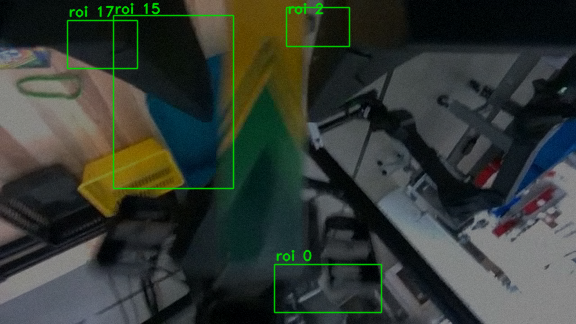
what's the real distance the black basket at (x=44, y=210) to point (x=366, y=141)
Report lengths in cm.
Around 281.6 centimeters.
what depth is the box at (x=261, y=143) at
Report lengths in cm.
That's 9.5 centimeters.
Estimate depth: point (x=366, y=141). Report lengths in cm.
I'd estimate 303.8 centimeters.
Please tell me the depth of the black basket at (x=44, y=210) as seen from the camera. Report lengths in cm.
53.4 centimeters from the camera.
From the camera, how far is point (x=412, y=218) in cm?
366.2 centimeters from the camera.
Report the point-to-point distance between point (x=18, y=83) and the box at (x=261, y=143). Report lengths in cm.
About 46.1 centimeters apart.
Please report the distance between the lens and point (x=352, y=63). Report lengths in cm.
Around 6.3 centimeters.
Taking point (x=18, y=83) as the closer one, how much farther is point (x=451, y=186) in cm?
It's 29.6 centimeters deeper.
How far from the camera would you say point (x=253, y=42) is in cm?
Point (x=253, y=42) sits about 9.8 centimeters away.
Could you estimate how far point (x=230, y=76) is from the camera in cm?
Around 9.7 centimeters.
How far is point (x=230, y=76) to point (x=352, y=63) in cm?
That's roughly 4.7 centimeters.
